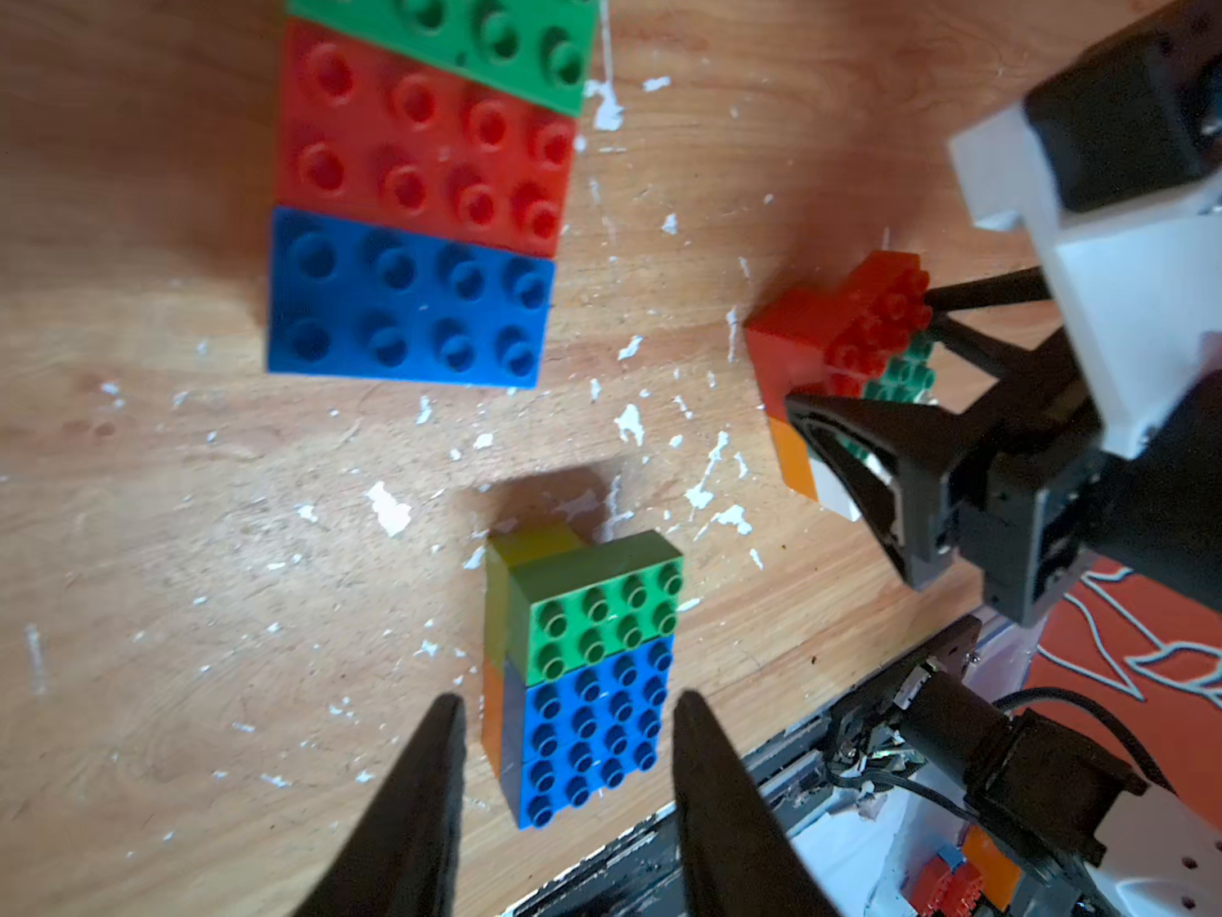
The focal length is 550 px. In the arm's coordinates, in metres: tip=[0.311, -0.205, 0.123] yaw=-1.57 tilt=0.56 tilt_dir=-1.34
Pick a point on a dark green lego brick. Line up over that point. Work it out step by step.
Dark green lego brick: pixel (595, 598)
Going straight down, the gripper lands at: (400, 477)
Offset right in the picture ≈ 0.050 m
Offset up in the picture ≈ -0.037 m
Picture right, in the arm's axes = (cos(yaw), sin(yaw)) = (cos(-1.57), sin(-1.57)) = (0.001, -1.000)
Picture up, in the arm's axes = (-sin(yaw), cos(yaw)) = (1.000, 0.001)
Move = offset right * picture right + offset up * picture up = 0.050 * (0.001, -1.000) + (-0.037) * (1.000, 0.001) = (-0.037, -0.050) m
Target = tip + move = (0.311, -0.205) + (-0.037, -0.050) = (0.274, -0.255) m
Length of the move = sqrt((-0.037)^2 + (-0.050)^2) = 0.062 m
Lined up to begin with (within 0.02 m)? 0.062 >= 0.02, so no
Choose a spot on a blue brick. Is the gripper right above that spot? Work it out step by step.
Blue brick: pixel (388, 305)
Going straight down, the gripper lands at: (400, 477)
Offset right in the picture ≈ -0.008 m
Offset up in the picture ≈ 0.060 m
Picture right, in the arm's axes = (cos(yaw), sin(yaw)) = (cos(-1.57), sin(-1.57)) = (0.001, -1.000)
Picture up, in the arm's axes = (-sin(yaw), cos(yaw)) = (1.000, 0.001)
Move = offset right * picture right + offset up * picture up = -0.008 * (0.001, -1.000) + 0.060 * (1.000, 0.001) = (0.060, 0.008) m
Target = tip + move = (0.311, -0.205) + (0.060, 0.008) = (0.371, -0.197) m
Length of the move = sqrt(0.060^2 + 0.008^2) = 0.061 m
Lined up (within 0.02 m)? 0.061 >= 0.02, so no
